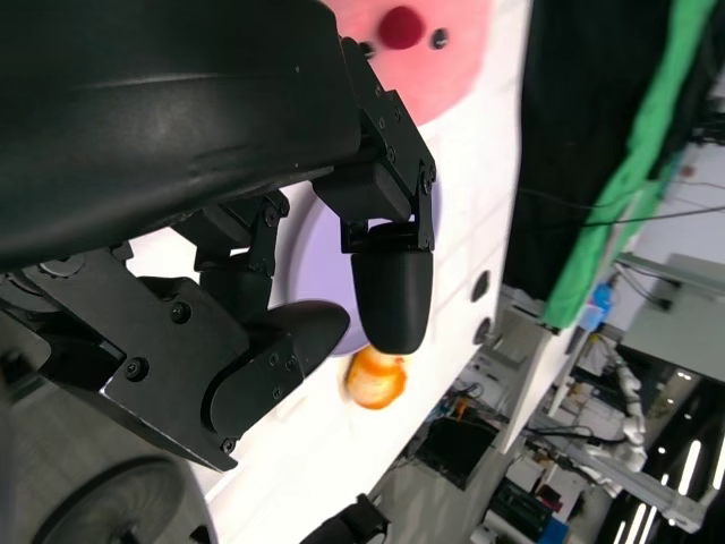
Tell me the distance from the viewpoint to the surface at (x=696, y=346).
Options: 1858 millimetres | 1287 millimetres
1287 millimetres
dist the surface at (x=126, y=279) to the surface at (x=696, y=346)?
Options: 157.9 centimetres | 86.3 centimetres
157.9 centimetres
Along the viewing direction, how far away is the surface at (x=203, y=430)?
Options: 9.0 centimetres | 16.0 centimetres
9.0 centimetres
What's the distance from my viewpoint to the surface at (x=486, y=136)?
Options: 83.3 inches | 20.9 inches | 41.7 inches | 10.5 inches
20.9 inches
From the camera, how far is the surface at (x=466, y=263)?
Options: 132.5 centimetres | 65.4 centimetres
65.4 centimetres
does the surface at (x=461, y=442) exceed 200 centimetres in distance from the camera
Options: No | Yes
Yes
